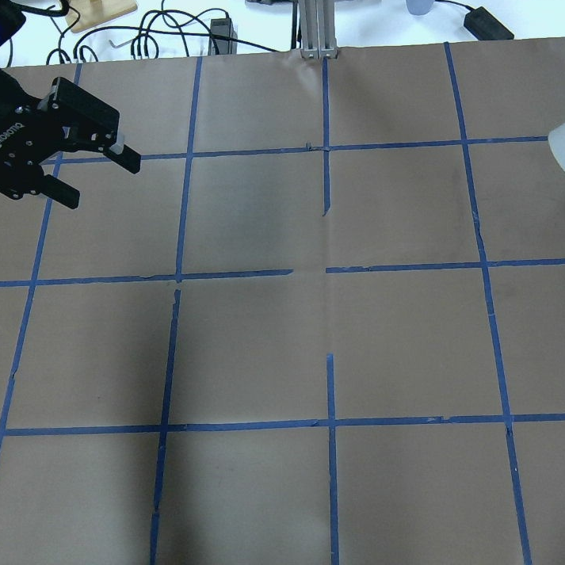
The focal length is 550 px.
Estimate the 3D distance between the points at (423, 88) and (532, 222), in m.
0.331
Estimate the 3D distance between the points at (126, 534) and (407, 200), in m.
0.654
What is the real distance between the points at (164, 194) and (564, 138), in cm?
63.8
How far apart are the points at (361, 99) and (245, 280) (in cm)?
41.5
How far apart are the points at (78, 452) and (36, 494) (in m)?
0.075
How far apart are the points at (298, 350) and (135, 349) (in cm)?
25.0
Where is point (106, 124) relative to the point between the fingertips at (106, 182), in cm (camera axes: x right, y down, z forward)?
3.1, -3.6, -8.1
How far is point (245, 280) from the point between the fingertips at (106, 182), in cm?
35.7
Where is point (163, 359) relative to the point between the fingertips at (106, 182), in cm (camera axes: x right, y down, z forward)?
-2.1, 21.7, 28.3
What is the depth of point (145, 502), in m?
0.752
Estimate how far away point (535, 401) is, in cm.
78.0
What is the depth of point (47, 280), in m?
0.903
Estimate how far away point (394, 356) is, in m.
0.822
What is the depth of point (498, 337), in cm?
82.7
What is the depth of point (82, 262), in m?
0.912
